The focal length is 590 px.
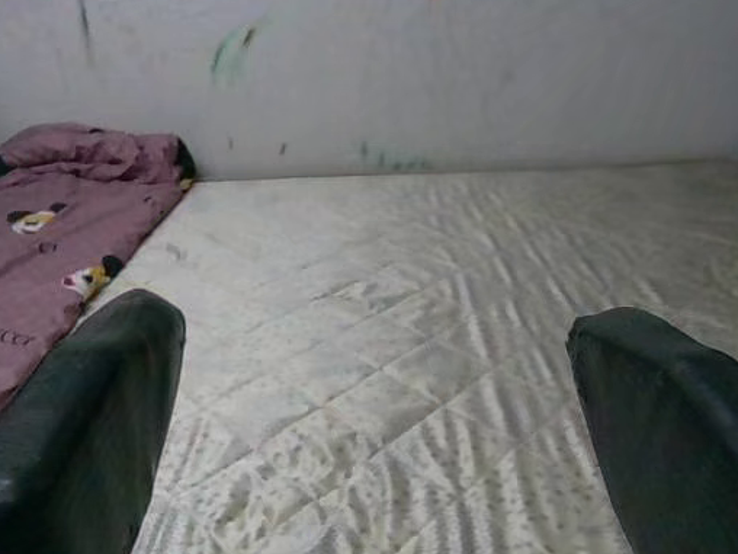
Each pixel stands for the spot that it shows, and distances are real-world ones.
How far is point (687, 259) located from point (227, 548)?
0.816m

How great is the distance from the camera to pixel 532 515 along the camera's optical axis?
531 mm

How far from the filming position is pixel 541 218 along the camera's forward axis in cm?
110.5

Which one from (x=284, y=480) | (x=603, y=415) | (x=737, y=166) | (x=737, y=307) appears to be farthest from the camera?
(x=737, y=166)

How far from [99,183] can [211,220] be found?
0.958 feet

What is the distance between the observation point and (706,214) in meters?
1.105

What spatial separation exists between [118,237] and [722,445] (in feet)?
3.526

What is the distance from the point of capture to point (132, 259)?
1.002 meters

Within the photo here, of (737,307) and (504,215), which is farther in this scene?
(504,215)

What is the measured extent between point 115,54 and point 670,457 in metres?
1.391

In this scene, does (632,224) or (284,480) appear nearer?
(284,480)

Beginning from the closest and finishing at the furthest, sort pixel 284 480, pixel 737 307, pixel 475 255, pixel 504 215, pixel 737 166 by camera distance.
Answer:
pixel 284 480
pixel 737 307
pixel 475 255
pixel 504 215
pixel 737 166

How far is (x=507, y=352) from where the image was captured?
0.749 m

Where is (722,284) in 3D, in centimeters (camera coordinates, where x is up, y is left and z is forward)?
(-1.1, -51.2, 89.2)

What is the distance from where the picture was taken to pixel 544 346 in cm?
76.0

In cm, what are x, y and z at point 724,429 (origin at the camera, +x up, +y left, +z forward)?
(-1.7, -4.0, 6.8)

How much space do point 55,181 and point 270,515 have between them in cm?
100.2

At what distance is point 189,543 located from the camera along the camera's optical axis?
50.8 cm

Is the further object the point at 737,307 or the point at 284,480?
the point at 737,307

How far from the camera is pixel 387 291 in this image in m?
0.888

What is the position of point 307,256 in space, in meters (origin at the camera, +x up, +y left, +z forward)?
(0.034, 0.106, 0.997)

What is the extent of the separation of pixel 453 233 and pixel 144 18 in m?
0.781

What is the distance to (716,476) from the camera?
0.225 ft
